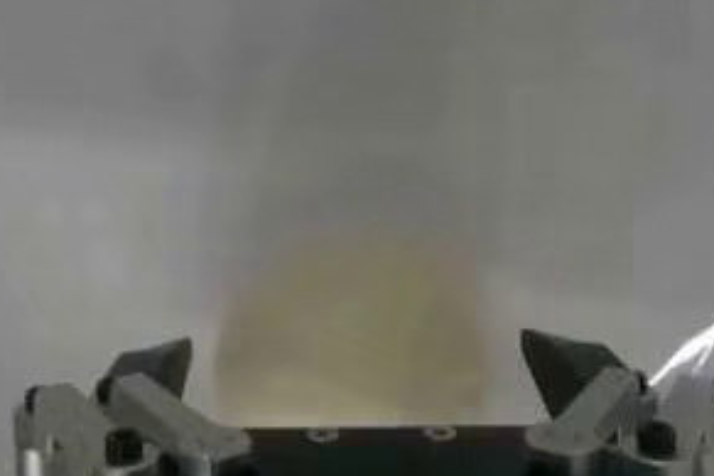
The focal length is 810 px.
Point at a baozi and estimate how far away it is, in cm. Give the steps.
Pixel: (357, 315)
Edges: (220, 338), (480, 327)
Size in pixels = √((480 − 220)² + (338 − 327)²) = 260 px
Physical size ≈ 8.2 cm
Distance from the camera = focal length × physical size / size in pixels = 810 × 8.2 / 260 = 25.5 cm
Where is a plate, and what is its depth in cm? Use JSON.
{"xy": [148, 20], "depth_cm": 23.4}
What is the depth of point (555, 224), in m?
0.26
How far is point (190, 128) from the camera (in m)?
0.24
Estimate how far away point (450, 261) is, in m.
0.26
